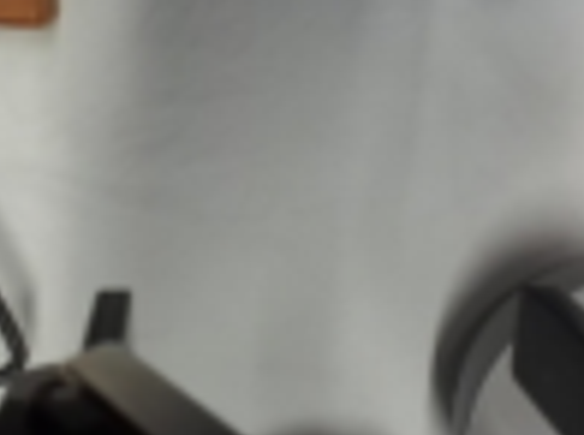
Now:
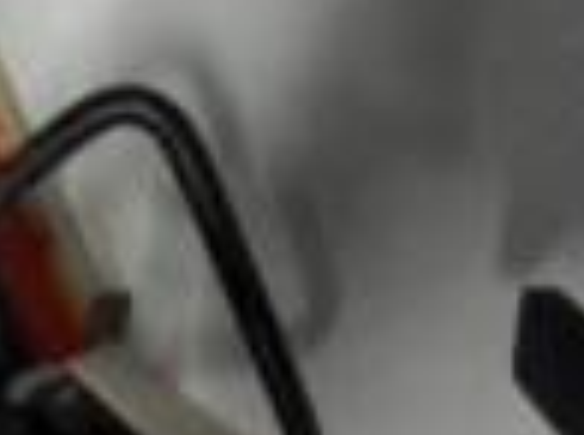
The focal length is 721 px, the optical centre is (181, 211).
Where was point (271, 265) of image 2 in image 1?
[0, 266]
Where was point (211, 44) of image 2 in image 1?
out of view
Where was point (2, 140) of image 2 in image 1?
out of view
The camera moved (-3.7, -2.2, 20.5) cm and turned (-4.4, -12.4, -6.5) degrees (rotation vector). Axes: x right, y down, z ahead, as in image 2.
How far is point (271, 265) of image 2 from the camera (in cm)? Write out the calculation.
Same point in image 1: (0, 266)
Lens distortion: small
With the camera's turn undone = (0, 266) rotated by (4.4, 12.4, 6.5) degrees = (158, 198)
Disparity in x = 158 − 271 = -113 px
Pixels from centre = 158 − 181 = -23 px
Depth = (focal length × move right − pixels from centre × move ahead) / disparity = (721 × (-3.7) − (-23) × 20.5) / (-113) = (-2667.7 − (-471.5)) / (-113) = -2196.2 / (-113) = 19.4 cm
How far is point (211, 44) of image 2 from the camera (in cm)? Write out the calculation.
Same point in image 1: out of view, so can't triangulate
Depth by eye ≈ 17.8 cm
